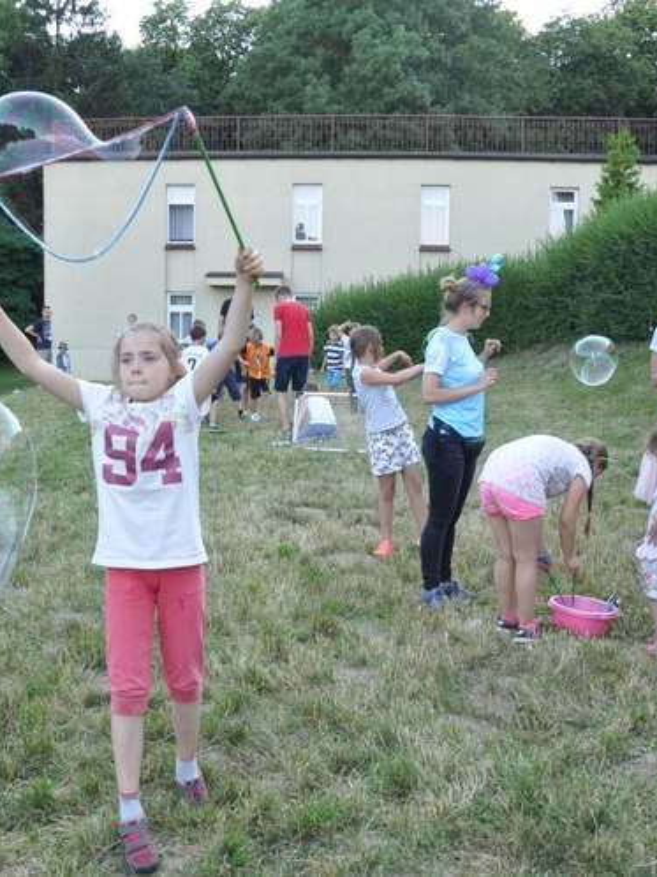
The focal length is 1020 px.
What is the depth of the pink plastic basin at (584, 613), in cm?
547.3
